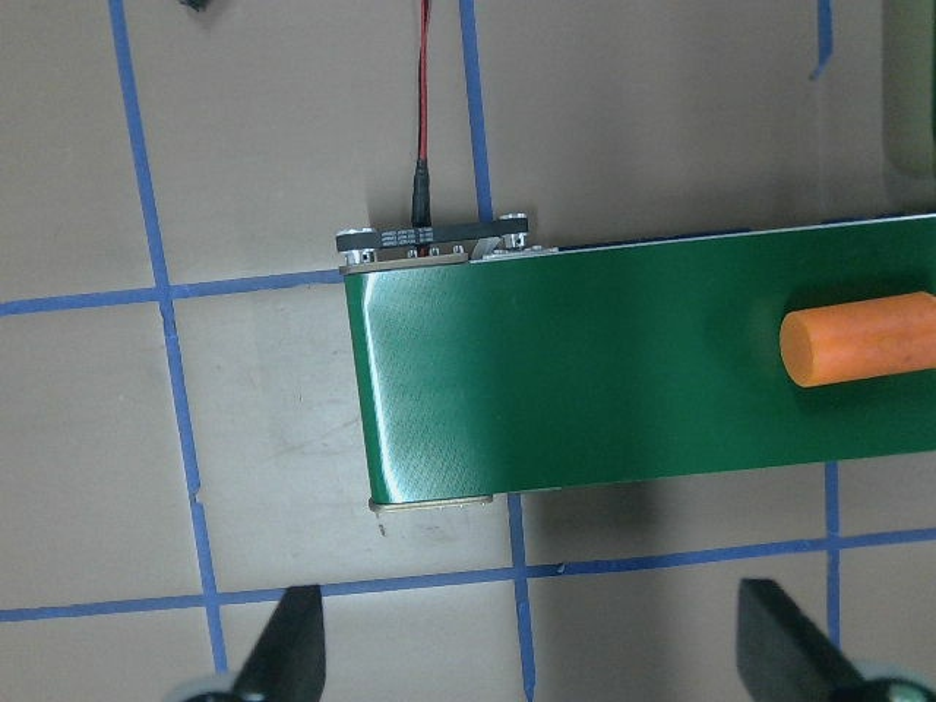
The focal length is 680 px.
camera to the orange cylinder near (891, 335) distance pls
about 0.389 m
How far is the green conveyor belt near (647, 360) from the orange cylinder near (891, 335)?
about 0.137 m
